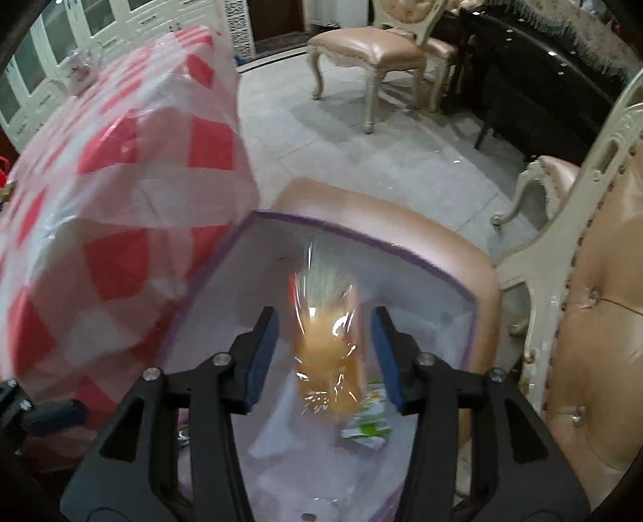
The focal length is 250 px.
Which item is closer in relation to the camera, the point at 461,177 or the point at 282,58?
the point at 461,177

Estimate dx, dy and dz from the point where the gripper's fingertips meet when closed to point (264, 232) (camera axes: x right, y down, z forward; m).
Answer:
(-0.067, -0.057, 0.133)

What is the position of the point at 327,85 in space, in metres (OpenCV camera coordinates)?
(0.015, -1.146, 1.436)

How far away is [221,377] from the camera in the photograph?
72mm

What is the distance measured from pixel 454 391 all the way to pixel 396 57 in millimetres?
1299

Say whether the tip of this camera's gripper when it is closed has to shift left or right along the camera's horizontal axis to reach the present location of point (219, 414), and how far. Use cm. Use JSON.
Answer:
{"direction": "left", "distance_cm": 3.2}

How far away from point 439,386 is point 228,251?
0.737 ft

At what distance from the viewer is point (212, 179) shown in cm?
22.4

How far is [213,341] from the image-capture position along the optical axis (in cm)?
25.9

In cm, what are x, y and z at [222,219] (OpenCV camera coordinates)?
(-10.6, -3.3, 23.7)

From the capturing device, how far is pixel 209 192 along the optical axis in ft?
0.72

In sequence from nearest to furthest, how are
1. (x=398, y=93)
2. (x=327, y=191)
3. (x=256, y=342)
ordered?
(x=256, y=342), (x=327, y=191), (x=398, y=93)

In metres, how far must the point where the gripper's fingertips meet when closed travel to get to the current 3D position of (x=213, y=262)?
0.15

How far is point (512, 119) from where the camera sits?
1.03 metres

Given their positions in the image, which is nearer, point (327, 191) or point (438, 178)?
point (327, 191)

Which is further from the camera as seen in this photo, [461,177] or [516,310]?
[461,177]

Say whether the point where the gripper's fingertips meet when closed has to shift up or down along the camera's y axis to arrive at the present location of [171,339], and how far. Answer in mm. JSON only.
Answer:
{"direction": "down", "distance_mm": 47}

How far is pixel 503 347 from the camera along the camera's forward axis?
70.4 cm

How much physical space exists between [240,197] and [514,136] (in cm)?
168.9

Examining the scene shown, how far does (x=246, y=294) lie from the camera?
294 mm

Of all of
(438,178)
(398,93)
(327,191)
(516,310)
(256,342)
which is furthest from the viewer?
(398,93)

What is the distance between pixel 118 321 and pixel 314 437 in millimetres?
240

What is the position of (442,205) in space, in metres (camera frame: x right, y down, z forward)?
(0.511, -0.198, 0.979)

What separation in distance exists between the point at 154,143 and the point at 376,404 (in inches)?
13.57

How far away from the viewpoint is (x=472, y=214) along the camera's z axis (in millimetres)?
959

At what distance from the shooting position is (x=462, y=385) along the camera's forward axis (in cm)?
6.4

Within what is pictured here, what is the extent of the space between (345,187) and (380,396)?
895 millimetres
